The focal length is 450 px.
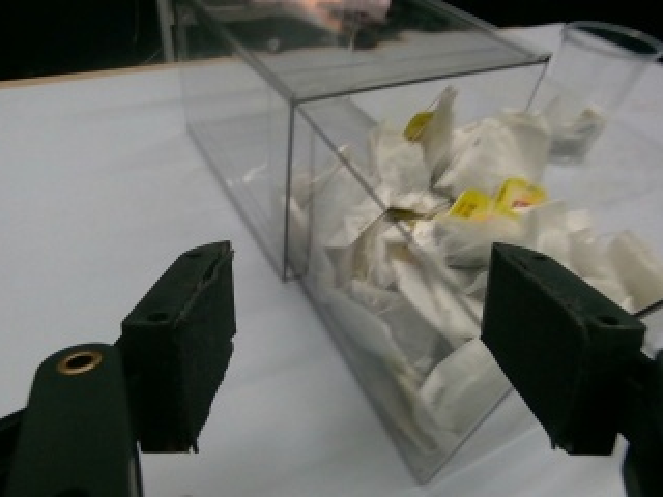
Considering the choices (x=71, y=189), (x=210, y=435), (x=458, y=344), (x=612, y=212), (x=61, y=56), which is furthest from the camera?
(x=61, y=56)

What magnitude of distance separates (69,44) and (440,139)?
70.96 inches

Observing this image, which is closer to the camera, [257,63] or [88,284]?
[257,63]

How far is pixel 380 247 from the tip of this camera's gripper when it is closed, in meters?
0.08

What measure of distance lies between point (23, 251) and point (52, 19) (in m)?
1.68

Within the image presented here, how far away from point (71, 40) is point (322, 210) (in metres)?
1.80

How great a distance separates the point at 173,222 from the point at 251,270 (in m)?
0.07

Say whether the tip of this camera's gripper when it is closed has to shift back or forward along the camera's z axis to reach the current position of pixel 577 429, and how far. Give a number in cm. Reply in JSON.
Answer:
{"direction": "back", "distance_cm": 4.4}

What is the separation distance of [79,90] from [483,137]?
35.7 cm

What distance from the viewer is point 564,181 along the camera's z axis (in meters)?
0.37

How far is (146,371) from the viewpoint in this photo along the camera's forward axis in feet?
0.21

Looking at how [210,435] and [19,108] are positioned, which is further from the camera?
[19,108]

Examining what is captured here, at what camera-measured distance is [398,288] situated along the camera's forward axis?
0.19 metres

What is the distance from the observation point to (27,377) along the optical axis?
7.93 inches

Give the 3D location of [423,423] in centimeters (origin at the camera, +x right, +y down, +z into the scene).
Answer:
(3.5, 6.6, 17.0)

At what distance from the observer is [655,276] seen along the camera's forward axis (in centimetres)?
19.9

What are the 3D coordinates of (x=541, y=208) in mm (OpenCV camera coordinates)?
(92, -18, 199)

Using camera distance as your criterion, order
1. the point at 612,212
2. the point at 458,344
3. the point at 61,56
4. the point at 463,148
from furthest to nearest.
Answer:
the point at 61,56 > the point at 612,212 > the point at 463,148 > the point at 458,344

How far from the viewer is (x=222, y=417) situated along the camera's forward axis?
7.83 inches

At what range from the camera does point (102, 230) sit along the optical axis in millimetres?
274

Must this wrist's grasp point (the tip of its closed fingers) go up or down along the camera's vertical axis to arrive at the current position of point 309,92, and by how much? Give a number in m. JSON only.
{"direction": "up", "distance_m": 0.072}

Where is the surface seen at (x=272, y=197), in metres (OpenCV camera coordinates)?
(-0.031, -0.026, 0.232)

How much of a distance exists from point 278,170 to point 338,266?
0.176ft

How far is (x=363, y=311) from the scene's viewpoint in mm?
192

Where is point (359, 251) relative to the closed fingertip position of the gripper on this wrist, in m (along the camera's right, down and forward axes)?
(0.006, -0.006, 0.086)

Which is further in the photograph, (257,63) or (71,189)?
(71,189)

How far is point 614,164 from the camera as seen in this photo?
0.40 metres
